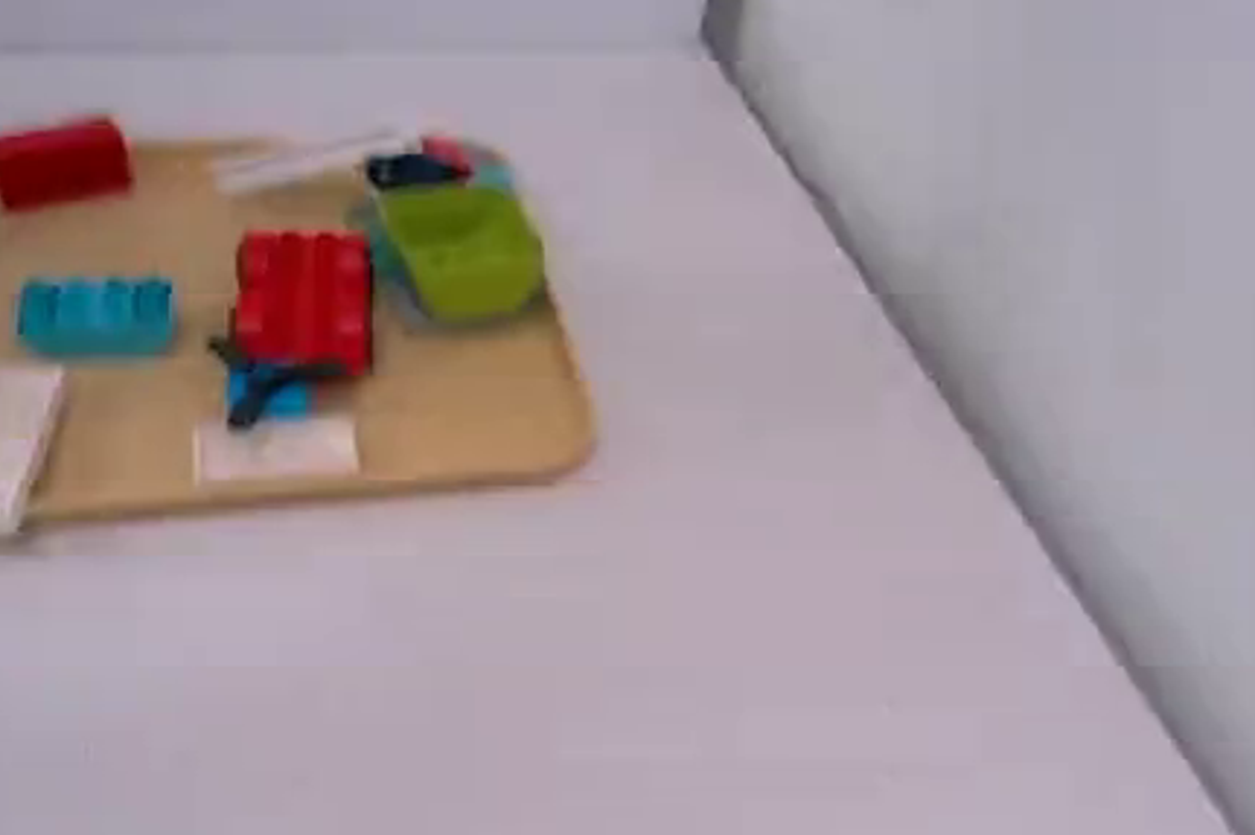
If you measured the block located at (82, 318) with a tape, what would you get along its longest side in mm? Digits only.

65

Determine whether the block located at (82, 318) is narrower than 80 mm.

yes

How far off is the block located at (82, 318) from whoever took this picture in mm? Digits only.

494

